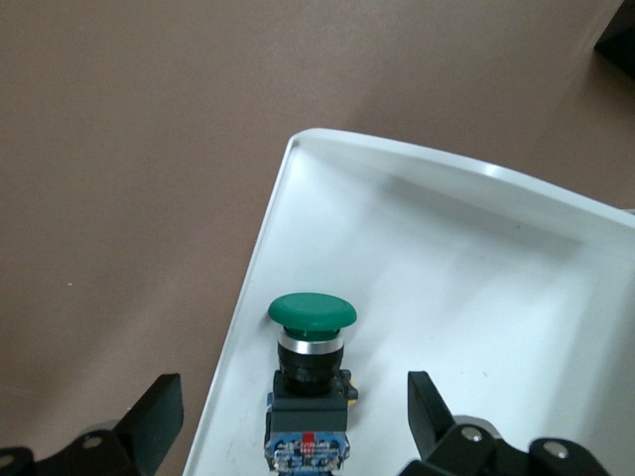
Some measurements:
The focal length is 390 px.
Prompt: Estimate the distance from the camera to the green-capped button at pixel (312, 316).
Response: approx. 18.4 centimetres

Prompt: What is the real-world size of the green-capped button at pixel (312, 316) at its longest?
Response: approx. 4.3 centimetres

